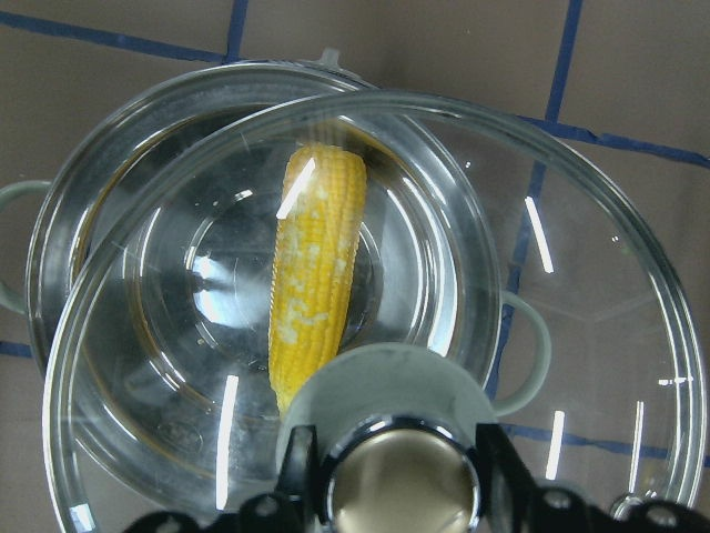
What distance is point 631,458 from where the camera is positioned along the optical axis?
1.382ft

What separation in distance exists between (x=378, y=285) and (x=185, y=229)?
13.2 centimetres

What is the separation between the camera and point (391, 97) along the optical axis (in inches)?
7.35

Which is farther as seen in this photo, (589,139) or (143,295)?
(589,139)

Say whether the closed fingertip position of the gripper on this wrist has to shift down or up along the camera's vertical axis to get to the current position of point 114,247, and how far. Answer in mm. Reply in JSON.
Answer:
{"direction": "up", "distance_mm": 65}

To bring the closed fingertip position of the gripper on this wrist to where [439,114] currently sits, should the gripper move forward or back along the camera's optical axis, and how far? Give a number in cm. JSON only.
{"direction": "forward", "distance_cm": 3.0}

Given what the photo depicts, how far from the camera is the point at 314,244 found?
0.963ft

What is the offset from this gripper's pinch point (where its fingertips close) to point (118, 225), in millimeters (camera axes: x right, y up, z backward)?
(-97, 72, -24)

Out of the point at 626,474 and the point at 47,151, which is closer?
the point at 47,151

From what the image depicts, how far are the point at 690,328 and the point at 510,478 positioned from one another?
0.360 ft

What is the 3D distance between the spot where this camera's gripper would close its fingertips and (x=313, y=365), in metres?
0.152

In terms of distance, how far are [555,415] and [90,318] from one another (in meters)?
0.357

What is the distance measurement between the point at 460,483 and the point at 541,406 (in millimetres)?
311

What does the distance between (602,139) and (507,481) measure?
341 millimetres

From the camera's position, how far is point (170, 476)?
0.264m

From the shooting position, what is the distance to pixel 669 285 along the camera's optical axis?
0.187 m

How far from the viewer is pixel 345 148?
0.950 feet

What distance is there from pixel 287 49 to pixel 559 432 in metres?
0.362

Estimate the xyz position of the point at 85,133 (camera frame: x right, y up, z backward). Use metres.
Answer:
(-0.196, 0.096, -0.372)

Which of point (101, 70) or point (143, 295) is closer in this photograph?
point (143, 295)

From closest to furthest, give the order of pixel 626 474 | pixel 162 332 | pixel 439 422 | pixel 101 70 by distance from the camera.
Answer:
pixel 439 422 < pixel 162 332 < pixel 101 70 < pixel 626 474

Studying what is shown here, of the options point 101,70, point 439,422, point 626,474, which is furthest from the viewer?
point 626,474

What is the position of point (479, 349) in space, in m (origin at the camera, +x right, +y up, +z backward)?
(0.066, -0.045, -0.279)

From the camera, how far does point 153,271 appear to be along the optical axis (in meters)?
0.319

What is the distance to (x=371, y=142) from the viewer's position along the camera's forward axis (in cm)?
27.9

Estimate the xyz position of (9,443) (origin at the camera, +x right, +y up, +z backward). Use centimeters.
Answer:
(-26.9, -13.7, -39.6)

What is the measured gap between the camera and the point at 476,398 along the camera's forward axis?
15.5cm
